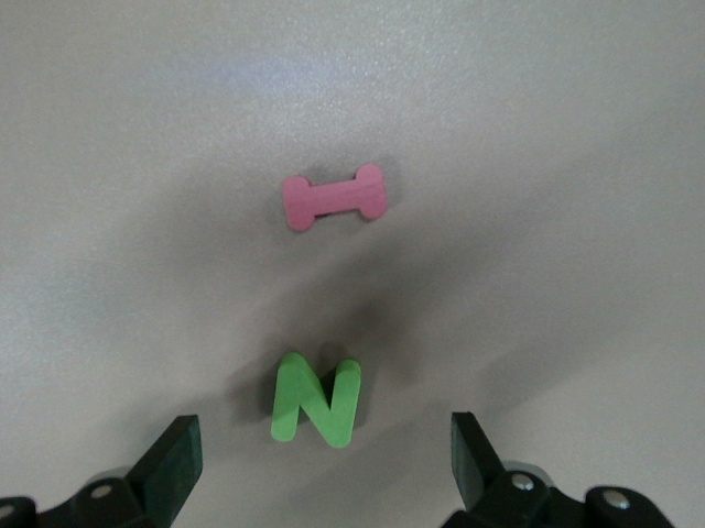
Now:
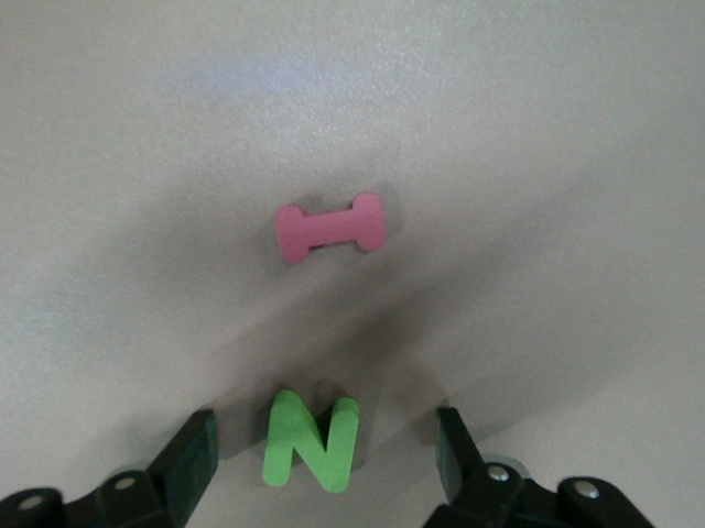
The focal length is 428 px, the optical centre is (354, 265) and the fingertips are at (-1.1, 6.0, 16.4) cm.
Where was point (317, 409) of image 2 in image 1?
[323, 369]
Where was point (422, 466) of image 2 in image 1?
[421, 426]
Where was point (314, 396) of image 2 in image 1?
[319, 358]
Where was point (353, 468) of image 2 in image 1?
[355, 425]
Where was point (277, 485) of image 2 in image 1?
[284, 441]
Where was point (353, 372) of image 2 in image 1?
[356, 335]
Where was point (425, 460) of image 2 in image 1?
[424, 420]
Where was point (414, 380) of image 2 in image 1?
[414, 344]
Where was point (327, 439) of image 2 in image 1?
[331, 398]
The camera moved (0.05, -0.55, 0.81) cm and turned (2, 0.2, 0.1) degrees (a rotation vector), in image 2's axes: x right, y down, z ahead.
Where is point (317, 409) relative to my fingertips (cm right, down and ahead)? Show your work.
In image 1: (323, 369)
Lens distortion: small
Without the rotation = (323, 369) rotated by (-2, -0.2, -0.1) degrees = (321, 385)
Disparity in y = 385 - 409 = -24 px
Pixels from centre = 385 - 265 = 120 px
Depth = (focal length * move down - pixels from centre * move ahead) / disparity = (428 * (-0.55) - 120 * 0.81) / (-24) = (-235.4 - 97.2) / (-24) = -332.6 / (-24) = 13.9 cm
Right of the camera = (x - centre x) * depth / focal length = (317 - 354) * 13.9 / 428 = -1.2 cm
Down from the camera = (y - centre y) * depth / focal length = (409 - 265) * 13.9 / 428 = 4.7 cm
Offset = (right, down, depth) - fingertips = (-1.2, 4.7, 13.9) - (-1.1, 6.0, 16.4) = (-0.1, -1.3, -2.5) cm
Between the fingers? maybe
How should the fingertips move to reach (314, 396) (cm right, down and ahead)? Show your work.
In image 1: (319, 358)
Lens distortion: small
Without the rotation = (319, 358) rotated by (-2, -0.2, -0.1) degrees = (317, 374)
Disparity in y = 374 - 396 = -22 px
Pixels from centre = 374 - 265 = 109 px
Depth = (focal length * move down - pixels from centre * move ahead) / disparity = (428 * (-0.55) - 109 * 0.81) / (-22) = (-235.4 - 88.29) / (-22) = -323.69 / (-22) = 14.7 cm
Right of the camera = (x - centre x) * depth / focal length = (314 - 354) * 14.7 / 428 = -1.4 cm
Down from the camera = (y - centre y) * depth / focal length = (396 - 265) * 14.7 / 428 = 4.5 cm
Offset = (right, down, depth) - fingertips = (-1.4, 4.5, 14.7) - (-1.1, 6.0, 16.4) = (-0.3, -1.5, -1.7) cm
Between the fingers? maybe
